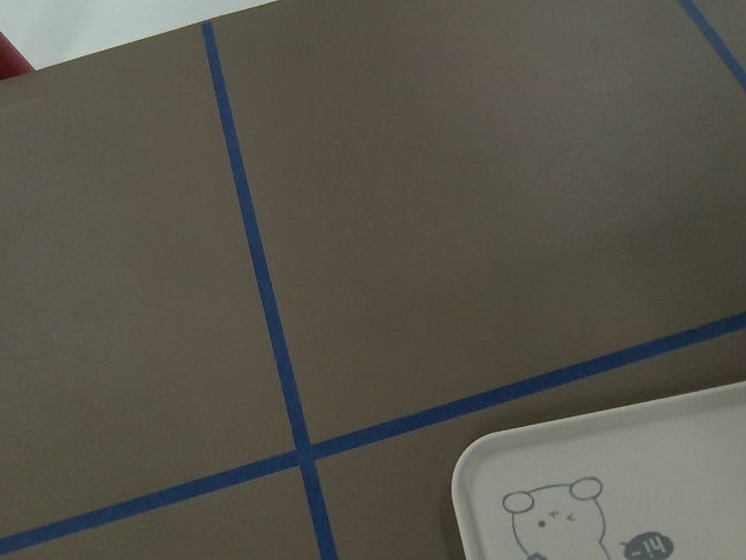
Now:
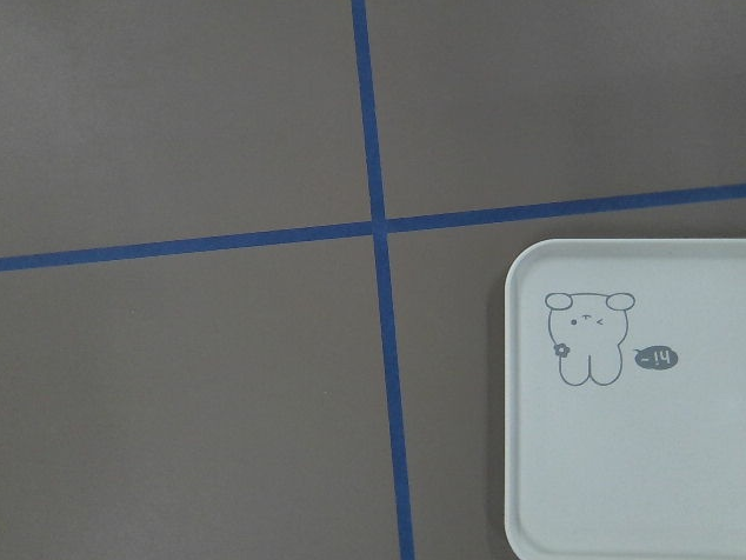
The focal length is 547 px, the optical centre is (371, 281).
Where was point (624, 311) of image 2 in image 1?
[593, 499]
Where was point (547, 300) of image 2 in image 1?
[505, 503]
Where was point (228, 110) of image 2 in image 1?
[136, 361]
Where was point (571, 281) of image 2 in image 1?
[525, 476]
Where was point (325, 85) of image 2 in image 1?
[231, 318]
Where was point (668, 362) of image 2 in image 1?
[664, 551]
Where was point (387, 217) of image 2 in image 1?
[312, 442]
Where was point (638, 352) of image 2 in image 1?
[625, 546]
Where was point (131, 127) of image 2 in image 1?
[36, 398]
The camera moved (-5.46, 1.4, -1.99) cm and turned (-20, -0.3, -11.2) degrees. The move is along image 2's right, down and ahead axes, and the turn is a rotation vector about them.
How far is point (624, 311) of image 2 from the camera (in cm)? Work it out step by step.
In image 1: (593, 499)
Lens distortion: small
With the camera's turn undone = (593, 499) rotated by (20, 0.3, 11.2) degrees = (553, 334)
Disparity in x = 553 − 624 = -71 px
Pixels from centre = 553 − 371 = 182 px
Depth = (focal length × move right − pixels from centre × move ahead) / disparity = (547 × (-5.46) − 182 × (-1.99)) / (-71) = (-2986.62 − (-362.18)) / (-71) = -2624.44 / (-71) = 37.0 cm
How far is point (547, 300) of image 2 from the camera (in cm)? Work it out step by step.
In image 1: (505, 503)
Lens distortion: small
With the camera's turn undone = (505, 503) rotated by (20, 0.3, 11.2) degrees = (473, 322)
Disparity in x = 473 − 547 = -74 px
Pixels from centre = 473 − 371 = 102 px
Depth = (focal length × move right − pixels from centre × move ahead) / disparity = (547 × (-5.46) − 102 × (-1.99)) / (-74) = (-2986.62 − (-202.98)) / (-74) = -2783.64 / (-74) = 37.6 cm
